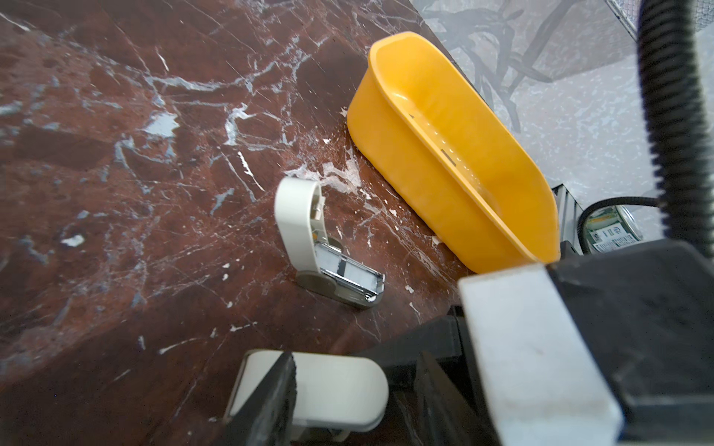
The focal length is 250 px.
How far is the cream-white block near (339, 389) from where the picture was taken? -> The distance between the lens and the cream-white block near (339, 389) is 3.8 inches.
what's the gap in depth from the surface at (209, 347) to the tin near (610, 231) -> The offset in depth of the tin near (610, 231) relative to the surface at (209, 347) is 12.6 inches.
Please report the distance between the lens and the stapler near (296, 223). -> The camera is separated from the stapler near (296, 223) by 4.3 inches.
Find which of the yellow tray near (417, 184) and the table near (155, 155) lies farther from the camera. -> Of the yellow tray near (417, 184) and the table near (155, 155), the more remote from the camera is the yellow tray.
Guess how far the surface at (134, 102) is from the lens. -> In this image, the depth of the surface at (134, 102) is roughly 6.1 inches.
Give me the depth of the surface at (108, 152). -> The depth at the surface at (108, 152) is 5.4 inches.
